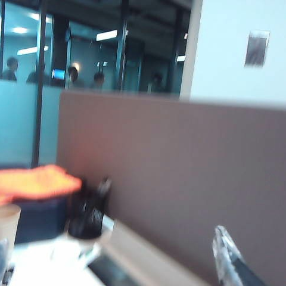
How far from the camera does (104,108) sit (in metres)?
0.706

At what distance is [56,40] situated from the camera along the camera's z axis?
3149 mm

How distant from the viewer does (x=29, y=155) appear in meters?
2.679

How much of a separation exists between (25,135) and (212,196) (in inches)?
98.87

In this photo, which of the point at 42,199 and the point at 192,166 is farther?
the point at 42,199

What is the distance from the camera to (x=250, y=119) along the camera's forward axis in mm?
411

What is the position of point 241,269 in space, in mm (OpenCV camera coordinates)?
(30, 38, 83)

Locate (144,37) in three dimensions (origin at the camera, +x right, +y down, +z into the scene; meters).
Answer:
(0.027, -1.420, 3.644)

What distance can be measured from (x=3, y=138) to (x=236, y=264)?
9.005 feet

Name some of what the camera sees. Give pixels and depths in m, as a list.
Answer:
- brown partition (197, 185): 0.490 m

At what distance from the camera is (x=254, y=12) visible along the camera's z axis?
1.746 m

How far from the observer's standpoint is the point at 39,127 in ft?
8.774

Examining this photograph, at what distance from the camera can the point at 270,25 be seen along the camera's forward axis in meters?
1.687

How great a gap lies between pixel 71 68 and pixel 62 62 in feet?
0.414

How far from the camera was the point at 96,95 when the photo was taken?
0.728 meters

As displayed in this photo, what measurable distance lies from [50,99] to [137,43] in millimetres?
1540

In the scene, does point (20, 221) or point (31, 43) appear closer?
point (20, 221)

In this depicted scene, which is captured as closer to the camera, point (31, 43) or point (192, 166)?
point (192, 166)
